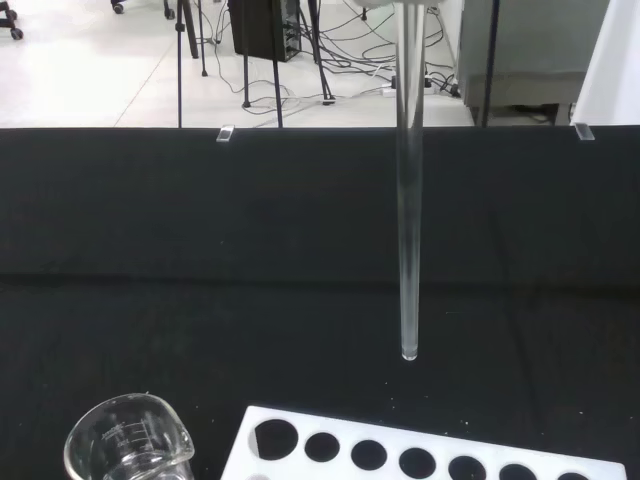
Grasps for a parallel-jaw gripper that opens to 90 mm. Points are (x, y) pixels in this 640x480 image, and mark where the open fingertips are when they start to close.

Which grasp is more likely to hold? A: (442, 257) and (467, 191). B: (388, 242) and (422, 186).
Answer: B

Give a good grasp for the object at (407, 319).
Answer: [[385, 202], [428, 210]]

